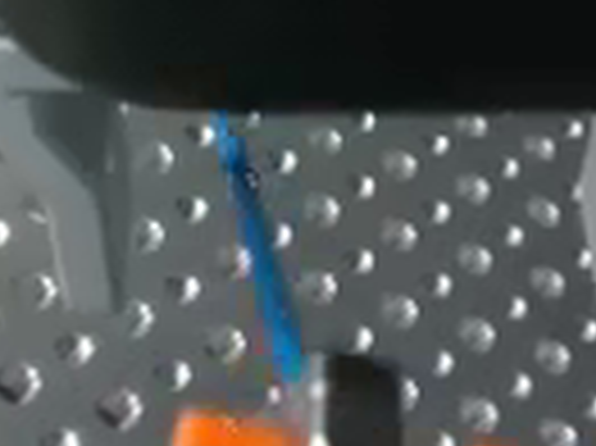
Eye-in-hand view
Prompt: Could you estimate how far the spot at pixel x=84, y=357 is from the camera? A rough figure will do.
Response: 26 centimetres

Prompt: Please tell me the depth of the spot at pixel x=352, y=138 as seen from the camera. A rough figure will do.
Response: 32 centimetres

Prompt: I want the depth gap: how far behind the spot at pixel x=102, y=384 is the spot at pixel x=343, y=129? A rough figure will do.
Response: 6 centimetres

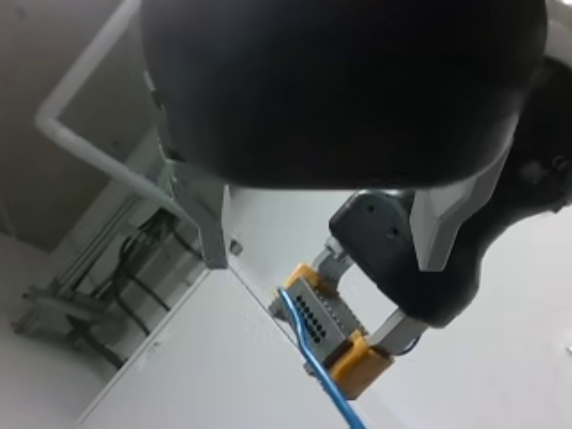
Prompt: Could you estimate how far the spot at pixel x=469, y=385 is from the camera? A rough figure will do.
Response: 125 centimetres

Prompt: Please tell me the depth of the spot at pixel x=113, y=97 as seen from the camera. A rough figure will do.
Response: 224 centimetres

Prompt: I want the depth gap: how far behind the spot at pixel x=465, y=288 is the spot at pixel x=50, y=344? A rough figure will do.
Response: 165 centimetres

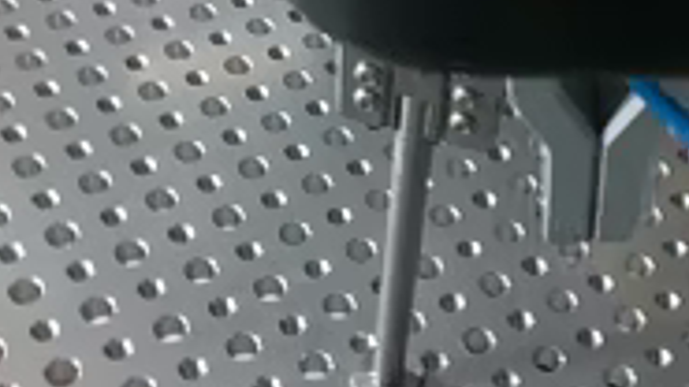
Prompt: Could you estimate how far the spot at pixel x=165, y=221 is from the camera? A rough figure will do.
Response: 34 centimetres

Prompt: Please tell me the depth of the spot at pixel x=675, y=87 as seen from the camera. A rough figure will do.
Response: 38 centimetres

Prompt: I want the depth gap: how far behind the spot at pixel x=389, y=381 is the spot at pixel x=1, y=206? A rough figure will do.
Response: 5 centimetres

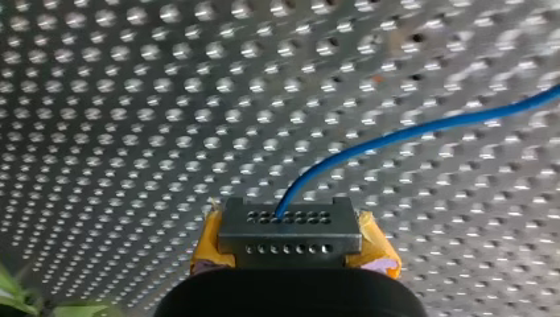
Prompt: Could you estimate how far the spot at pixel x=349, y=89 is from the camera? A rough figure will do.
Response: 21 centimetres

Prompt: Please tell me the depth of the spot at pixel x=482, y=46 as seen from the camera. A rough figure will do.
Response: 18 centimetres

